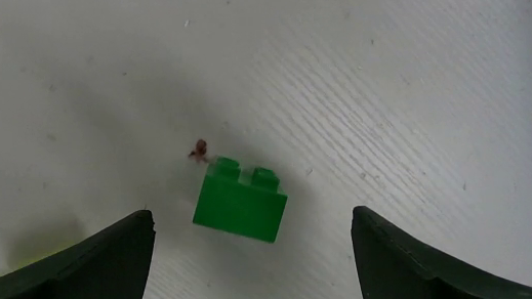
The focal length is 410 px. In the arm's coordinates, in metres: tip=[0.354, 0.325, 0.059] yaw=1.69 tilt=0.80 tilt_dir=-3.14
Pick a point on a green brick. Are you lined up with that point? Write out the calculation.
Green brick: at (240, 202)
Where the gripper would land if lowered straight down: (252, 216)
Offset right in the picture ≈ -0.004 m
Offset up in the picture ≈ 0.006 m
Picture right, in the arm's axes = (cos(yaw), sin(yaw)) = (cos(1.69), sin(1.69)) = (-0.119, 0.993)
Picture up, in the arm's axes = (-sin(yaw), cos(yaw)) = (-0.993, -0.119)
Move = offset right × picture right + offset up × picture up = -0.004 × (-0.119, 0.993) + 0.006 × (-0.993, -0.119) = (-0.005, -0.005) m
Goal = tip + move = (0.354, 0.325) + (-0.005, -0.005) = (0.349, 0.320) m
Length of the move = √((-0.005)² + (-0.005)²) = 0.007 m
Lined up (within 0.02 m)? 0.007 < 0.02, so yes
